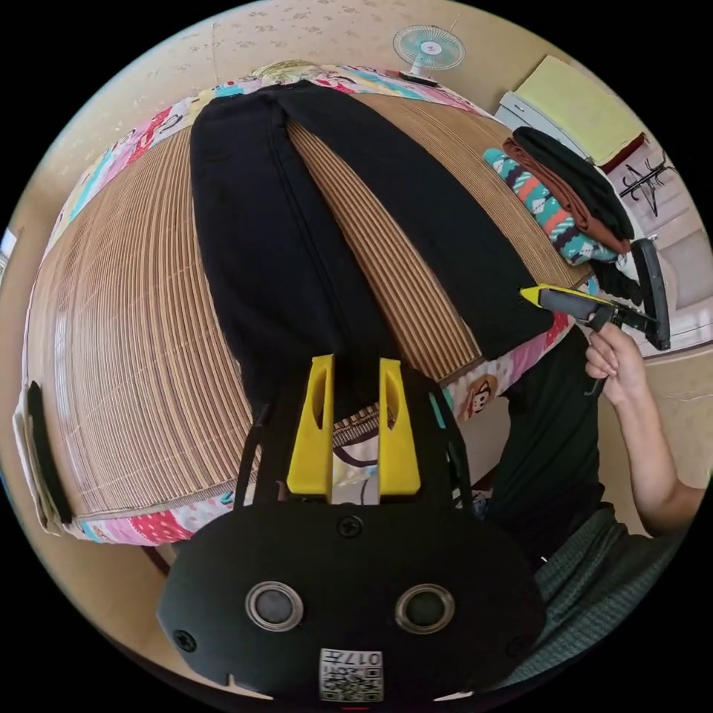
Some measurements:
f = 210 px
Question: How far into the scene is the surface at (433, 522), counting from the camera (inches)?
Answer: 1.8 inches

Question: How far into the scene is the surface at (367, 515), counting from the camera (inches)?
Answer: 1.9 inches

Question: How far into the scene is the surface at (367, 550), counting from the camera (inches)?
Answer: 1.6 inches

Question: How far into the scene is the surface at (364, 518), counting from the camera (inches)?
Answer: 1.9 inches

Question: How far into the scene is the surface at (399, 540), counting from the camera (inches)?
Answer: 1.7 inches

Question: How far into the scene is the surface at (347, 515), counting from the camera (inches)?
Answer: 1.9 inches

